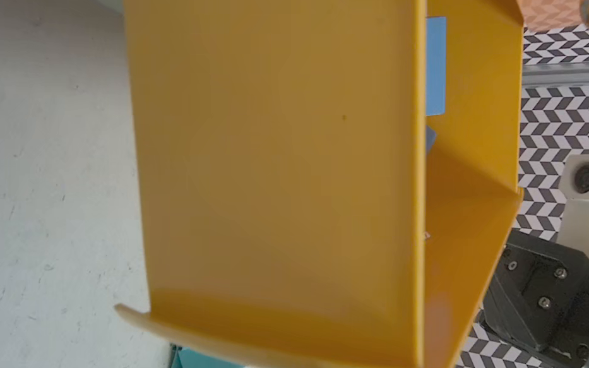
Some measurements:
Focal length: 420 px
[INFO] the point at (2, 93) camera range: 17.9 centimeters.
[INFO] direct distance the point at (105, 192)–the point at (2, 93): 5.9 centimeters.
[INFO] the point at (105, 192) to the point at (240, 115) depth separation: 12.9 centimeters.
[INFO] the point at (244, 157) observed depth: 9.1 centimeters.
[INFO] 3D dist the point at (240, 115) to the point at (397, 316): 4.9 centimeters.
